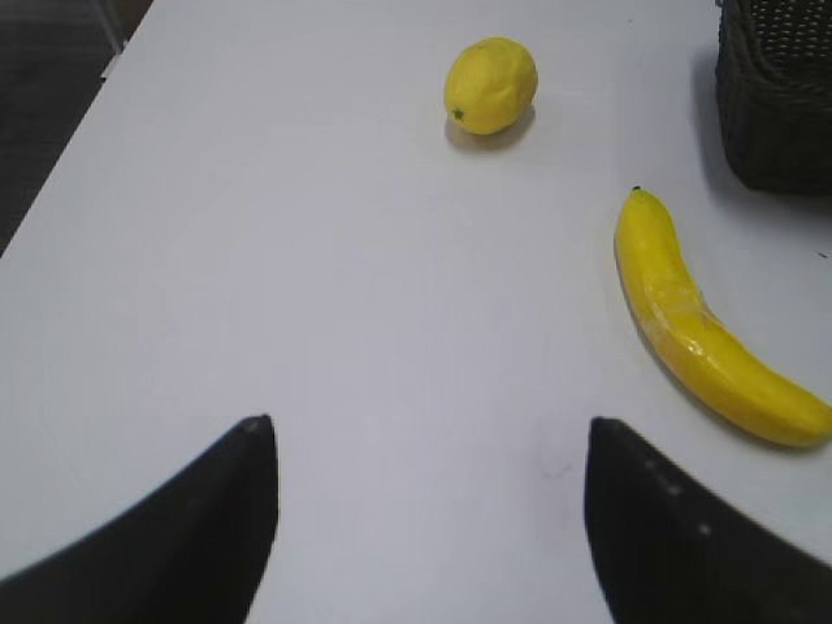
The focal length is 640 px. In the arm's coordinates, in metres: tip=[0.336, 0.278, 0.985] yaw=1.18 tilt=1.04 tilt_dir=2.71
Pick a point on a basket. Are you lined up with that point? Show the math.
Basket: pixel (780, 91)
Where the gripper would land, going straight down: below the picture
Gap right in the picture ≈ 0.226 m
Gap up in the picture ≈ 0.300 m
Picture right, in the arm's axes = (cos(yaw), sin(yaw)) = (cos(1.18), sin(1.18)) = (0.381, 0.925)
Picture up, in the arm's axes = (-sin(yaw), cos(yaw)) = (-0.925, 0.381)
Move = gap right * picture right + gap up * picture up = 0.226 * (0.381, 0.925) + 0.300 * (-0.925, 0.381) = (-0.191, 0.323) m
Target = tip + move = (0.336, 0.278) + (-0.191, 0.323) = (0.145, 0.601) m
Length of the move = sqrt((-0.191)^2 + 0.323^2) = 0.375 m
Lined up (within 0.02 m)? 0.375 >= 0.02, so no
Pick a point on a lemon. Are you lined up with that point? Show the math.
Lemon: pixel (490, 85)
Where the gripper would land, going straight down: below the picture
Gap right in the picture ≈ 0.054 m
Gap up in the picture ≈ 0.347 m
Picture right, in the arm's axes = (cos(yaw), sin(yaw)) = (cos(1.18), sin(1.18)) = (0.381, 0.925)
Picture up, in the arm's axes = (-sin(yaw), cos(yaw)) = (-0.925, 0.381)
Move = gap right * picture right + gap up * picture up = 0.054 * (0.381, 0.925) + 0.347 * (-0.925, 0.381) = (-0.300, 0.182) m
Target = tip + move = (0.336, 0.278) + (-0.300, 0.182) = (0.036, 0.460) m
Length of the move = sqrt((-0.300)^2 + 0.182^2) = 0.351 m
Lined up (within 0.02 m)? 0.351 >= 0.02, so no
